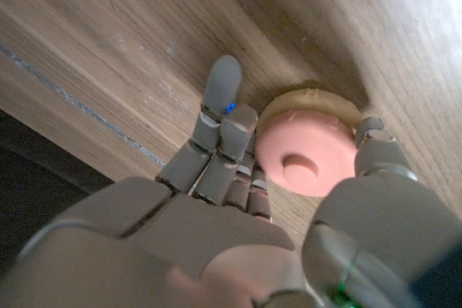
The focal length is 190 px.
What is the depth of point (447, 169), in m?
0.149
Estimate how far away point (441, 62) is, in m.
0.105
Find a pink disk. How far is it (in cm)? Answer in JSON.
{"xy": [307, 158], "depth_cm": 12.9}
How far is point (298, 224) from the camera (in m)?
0.301
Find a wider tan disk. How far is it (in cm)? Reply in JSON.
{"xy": [311, 101], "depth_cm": 12.2}
